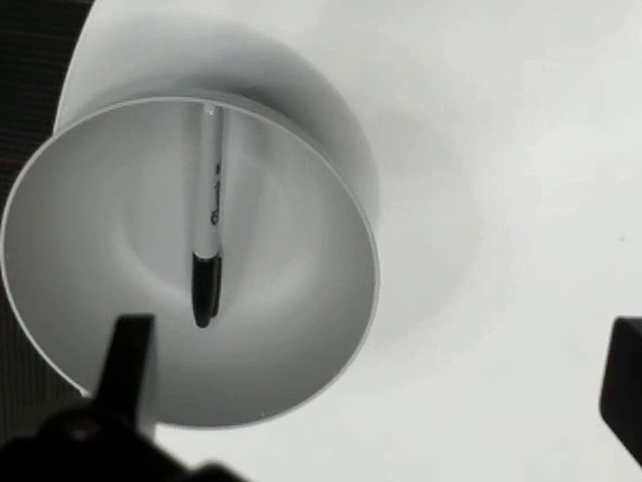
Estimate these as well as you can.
From the camera, how far is the spot at column 234, row 289?
About 443 mm.
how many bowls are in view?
one
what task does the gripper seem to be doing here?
probably putting a marker in a bowl or taking it out
what depth is the spot at column 313, row 227 at
About 419 mm.
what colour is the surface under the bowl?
white
